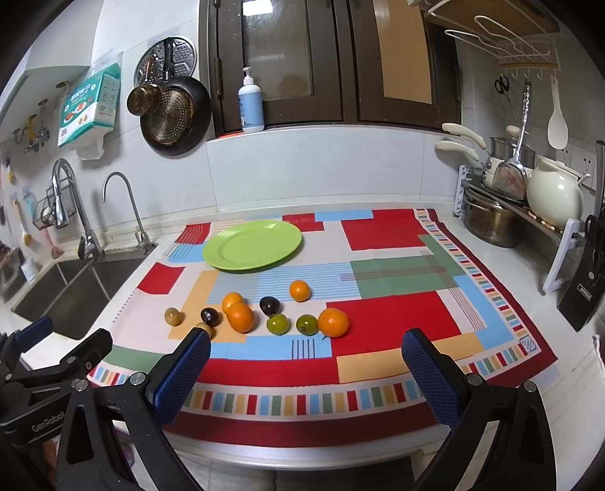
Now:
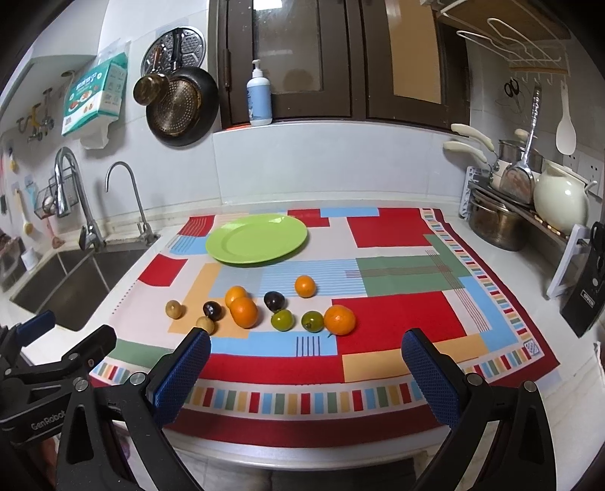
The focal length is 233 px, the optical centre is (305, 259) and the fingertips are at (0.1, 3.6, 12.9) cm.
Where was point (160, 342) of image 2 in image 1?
[159, 349]
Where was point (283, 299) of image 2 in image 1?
[279, 304]
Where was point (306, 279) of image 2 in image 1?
[300, 284]
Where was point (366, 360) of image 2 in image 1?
[361, 361]
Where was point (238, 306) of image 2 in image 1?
[234, 312]
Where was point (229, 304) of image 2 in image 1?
[226, 310]
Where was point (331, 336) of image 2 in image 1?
[325, 339]
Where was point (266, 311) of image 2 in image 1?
[262, 315]
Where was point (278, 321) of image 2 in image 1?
[274, 325]
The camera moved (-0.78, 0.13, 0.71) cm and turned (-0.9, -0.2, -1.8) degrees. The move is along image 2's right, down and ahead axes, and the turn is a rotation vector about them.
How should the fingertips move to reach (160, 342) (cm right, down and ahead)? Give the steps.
In image 1: (159, 349)
Lens distortion: too large to triangulate
Depth ~ 26.6 cm
Right of the camera ~ -20.5 cm
Down from the camera ~ 11.7 cm
From the fingertips = (right, down, depth) - fingertips = (-20.5, 11.7, 26.6) - (0.1, 3.6, 12.9) = (-20.6, 8.1, 13.7) cm
Would the fingertips close on that exact spot? no
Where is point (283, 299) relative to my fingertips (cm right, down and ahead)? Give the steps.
In image 1: (279, 304)
Lens distortion: small
With the camera's turn undone = (279, 304) rotated by (0.9, 0.2, 1.8) degrees = (279, 299)
Disparity in x = 279 - 283 = -4 px, too small to triangulate
Depth ~ 31.9 cm
Right of the camera = (x - centre x) * depth / focal length = (283 - 305) * 31.9 / 233 = -3.0 cm
Down from the camera = (y - centre y) * depth / focal length = (299 - 259) * 31.9 / 233 = 5.5 cm
From the fingertips = (right, down, depth) - fingertips = (-3.0, 5.5, 31.9) - (0.1, 3.6, 12.9) = (-3.1, 1.9, 19.0) cm
Would the fingertips close on that exact spot? no
